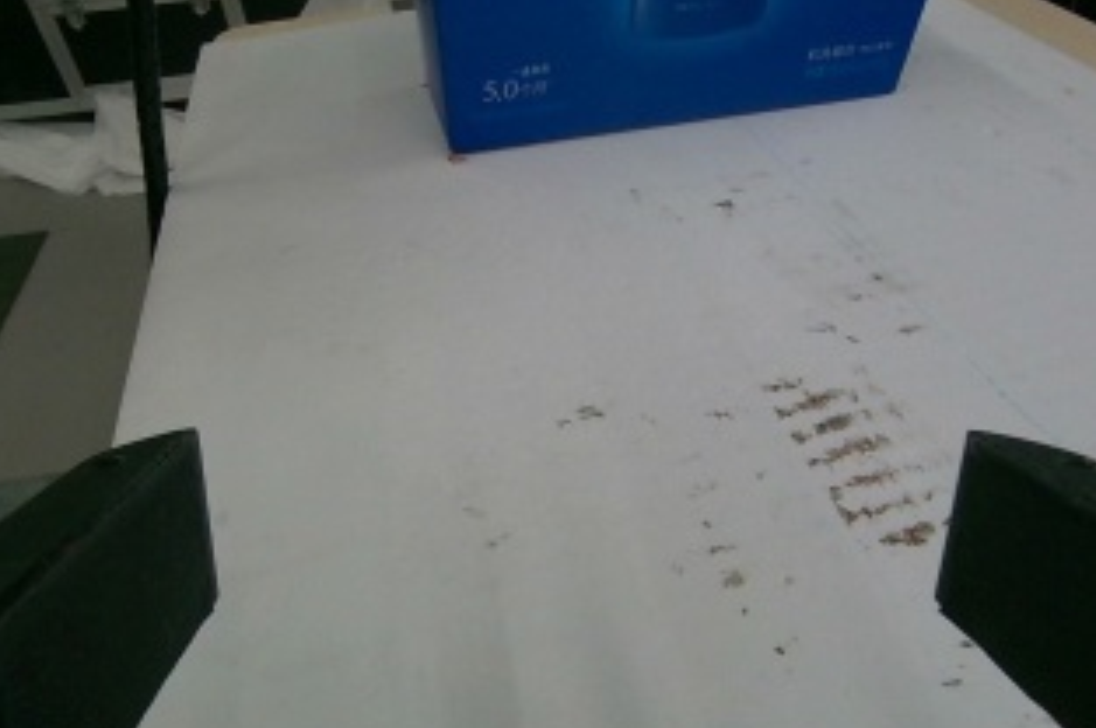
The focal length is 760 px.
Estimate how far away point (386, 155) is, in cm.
39.4
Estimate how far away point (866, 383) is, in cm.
26.0
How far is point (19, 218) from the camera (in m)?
1.637
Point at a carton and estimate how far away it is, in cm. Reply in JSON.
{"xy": [670, 54], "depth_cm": 37.1}
